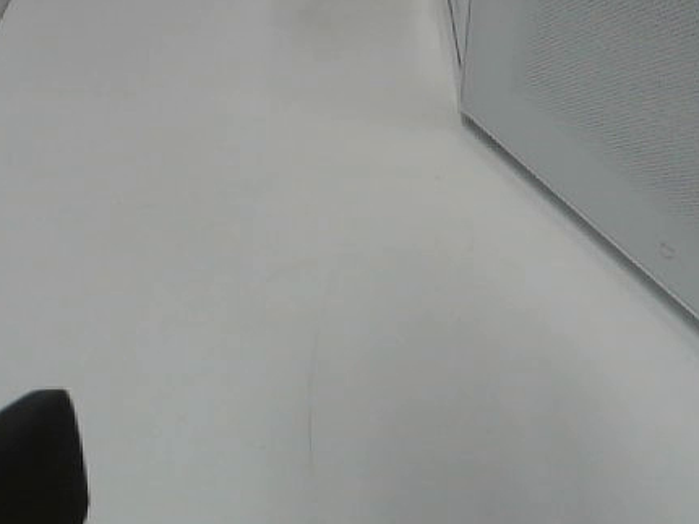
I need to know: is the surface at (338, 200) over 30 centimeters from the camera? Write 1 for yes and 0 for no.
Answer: 1
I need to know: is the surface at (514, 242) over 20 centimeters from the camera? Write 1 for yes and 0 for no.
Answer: 1
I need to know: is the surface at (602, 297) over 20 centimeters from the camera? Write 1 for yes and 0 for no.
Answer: 1
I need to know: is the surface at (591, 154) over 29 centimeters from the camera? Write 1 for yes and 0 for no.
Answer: 1
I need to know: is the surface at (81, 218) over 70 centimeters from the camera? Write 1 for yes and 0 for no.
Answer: 0
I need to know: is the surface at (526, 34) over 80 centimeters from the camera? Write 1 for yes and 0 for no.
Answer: 0
